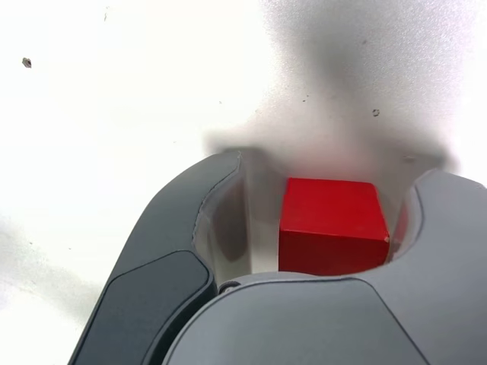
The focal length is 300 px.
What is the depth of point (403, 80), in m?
0.11
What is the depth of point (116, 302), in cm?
6.6
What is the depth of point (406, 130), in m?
0.12
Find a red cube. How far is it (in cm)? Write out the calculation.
Position in the image: (329, 226)
Endpoints: (279, 224), (388, 231)
Span in pixels = sqrt((388 - 279)^2 + (231 - 224)^2) = 109 px
Actual span ≈ 3.9 cm
Distance from the camera = focal length * actual span / span in pixels = 300 * 3.9 / 109 = 10.7 cm
